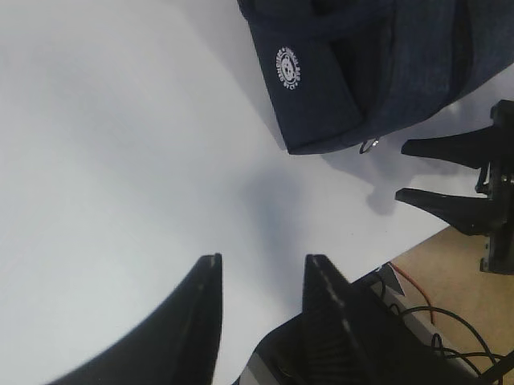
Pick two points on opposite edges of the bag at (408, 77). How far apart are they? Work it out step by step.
True size: about 18.1 cm
Endpoints: (263, 77), (492, 77)
Size in pixels = 492 - 263 = 229 px
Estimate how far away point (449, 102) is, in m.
0.268
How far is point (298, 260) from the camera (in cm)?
38.1
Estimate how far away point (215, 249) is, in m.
0.360
